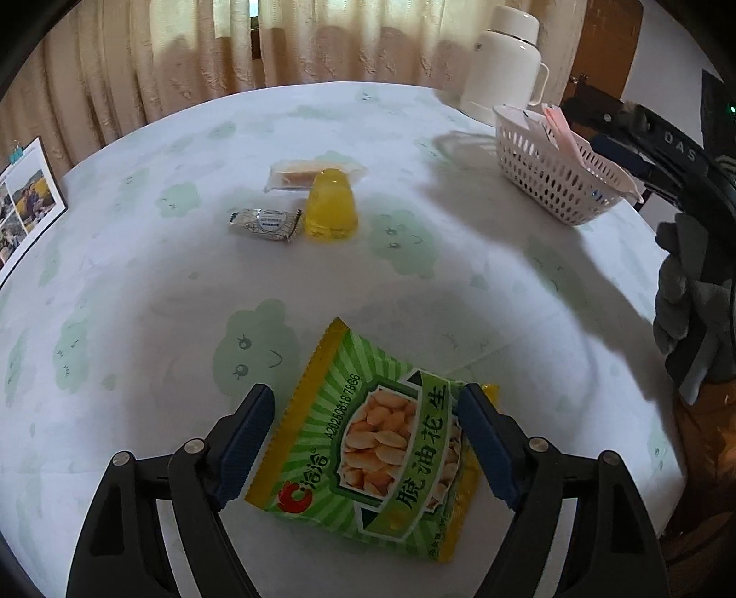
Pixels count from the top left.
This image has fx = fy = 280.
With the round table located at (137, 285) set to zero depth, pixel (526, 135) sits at 3.4 centimetres.
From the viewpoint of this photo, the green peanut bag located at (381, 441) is 10.7 centimetres away.
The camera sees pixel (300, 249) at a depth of 17.4 centimetres.
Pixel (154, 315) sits 13.9 centimetres from the camera.
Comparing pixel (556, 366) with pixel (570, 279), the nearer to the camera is pixel (556, 366).
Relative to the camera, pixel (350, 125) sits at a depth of 29.8 centimetres.
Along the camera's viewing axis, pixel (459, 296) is 16.3 centimetres out.
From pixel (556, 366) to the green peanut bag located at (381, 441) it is 11.6 centimetres.
